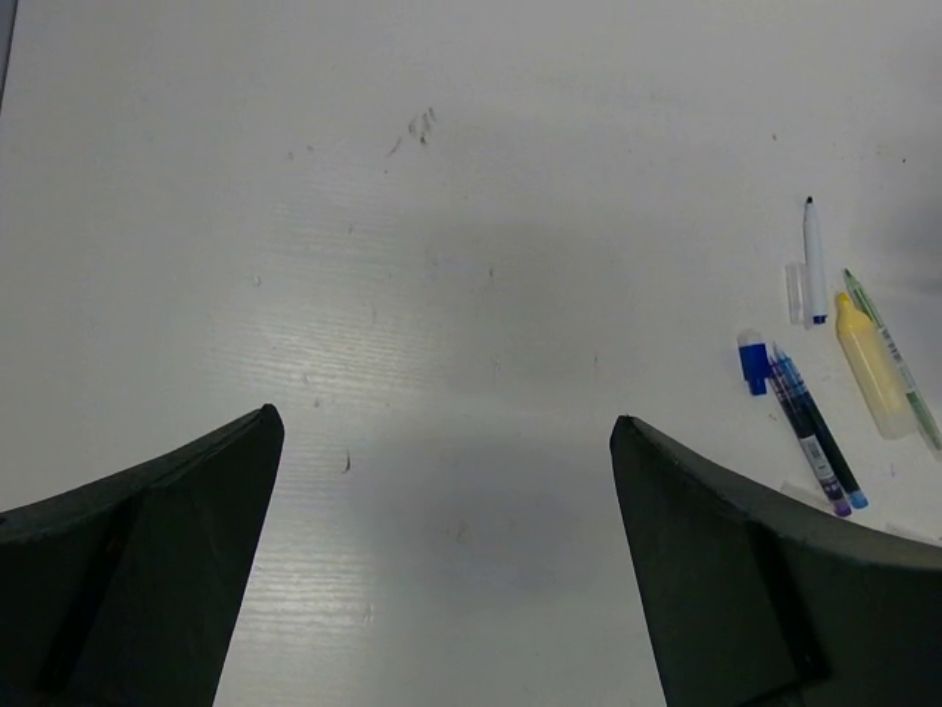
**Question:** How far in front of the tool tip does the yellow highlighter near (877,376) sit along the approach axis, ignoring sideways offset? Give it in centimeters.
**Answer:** 16 centimeters.

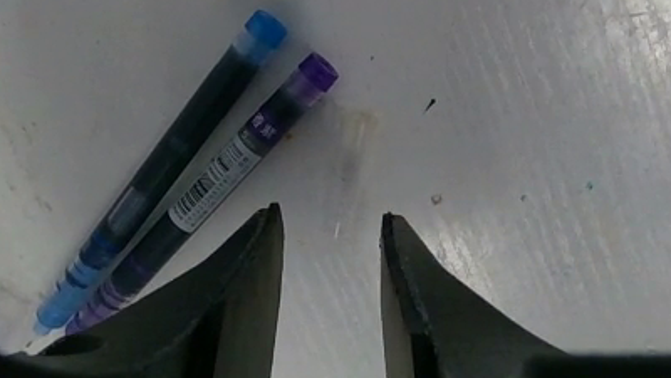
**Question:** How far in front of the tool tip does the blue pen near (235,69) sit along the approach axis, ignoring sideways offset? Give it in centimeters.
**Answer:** 4 centimeters.

